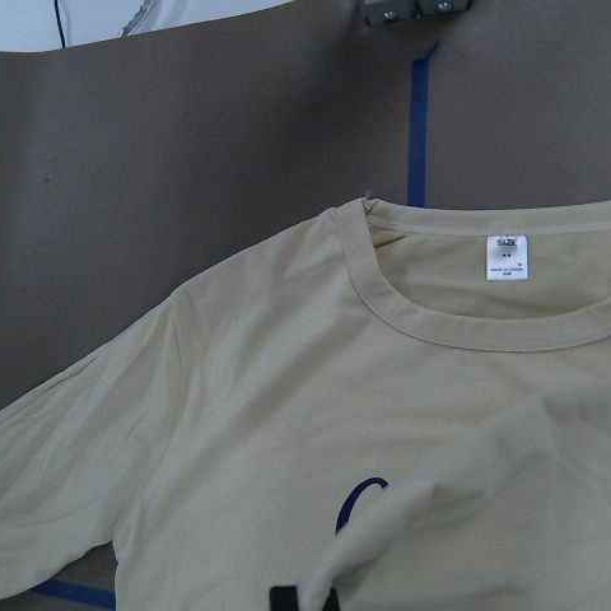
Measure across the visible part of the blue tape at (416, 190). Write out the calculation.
True size ≈ 10.0 cm
Edge pixels: (412, 205), (425, 51)
Size in pixels = sqrt((425 - 412)^2 + (205 - 51)^2) = 155 px
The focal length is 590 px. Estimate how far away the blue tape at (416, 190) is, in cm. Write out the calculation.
Depth = focal length * true size / size in pixels = 590 * 10.0 / 155 = 38.1 cm
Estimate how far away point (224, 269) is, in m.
0.383
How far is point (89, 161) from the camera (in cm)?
44.4
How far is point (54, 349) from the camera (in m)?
0.417
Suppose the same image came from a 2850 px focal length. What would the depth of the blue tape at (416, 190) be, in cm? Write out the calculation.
Depth = focal length * true size / size in pixels = 2850 * 10.0 / 155 = 183.9 cm
